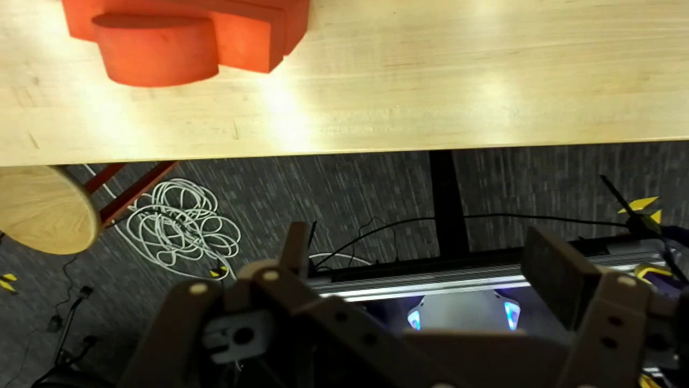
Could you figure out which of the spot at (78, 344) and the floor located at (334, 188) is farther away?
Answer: The spot at (78, 344) is the farther one.
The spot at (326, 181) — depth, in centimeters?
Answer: Roughly 174.0 centimeters from the viewpoint.
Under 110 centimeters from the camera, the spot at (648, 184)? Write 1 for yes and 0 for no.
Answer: 0
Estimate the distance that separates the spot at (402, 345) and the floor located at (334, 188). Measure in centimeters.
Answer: Estimated: 167.4 centimeters.
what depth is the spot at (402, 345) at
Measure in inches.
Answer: Estimated at 3.1 inches.
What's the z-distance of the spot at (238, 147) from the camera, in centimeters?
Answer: Depth: 45.3 centimeters.
